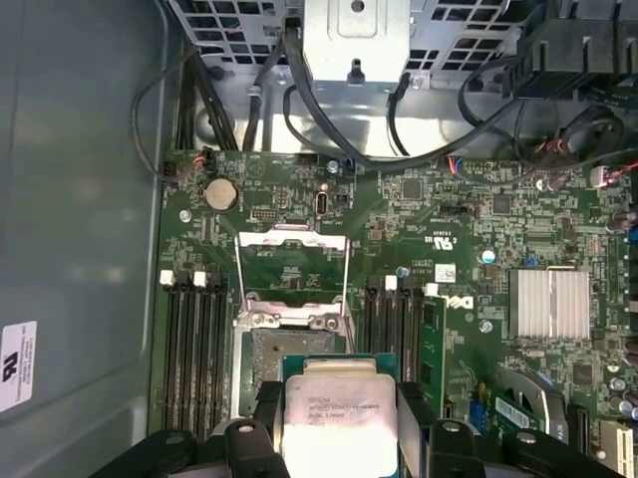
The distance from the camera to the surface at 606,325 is 0.247 m.
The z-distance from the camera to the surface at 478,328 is 0.248 m.
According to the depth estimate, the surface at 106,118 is 0.192 m from the camera.
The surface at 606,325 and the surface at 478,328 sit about 0.081 m from each other.
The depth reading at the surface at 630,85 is 0.191 m.
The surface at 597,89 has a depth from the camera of 0.193 m.
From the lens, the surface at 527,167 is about 0.254 m away.
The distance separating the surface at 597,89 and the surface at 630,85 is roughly 0.014 m.
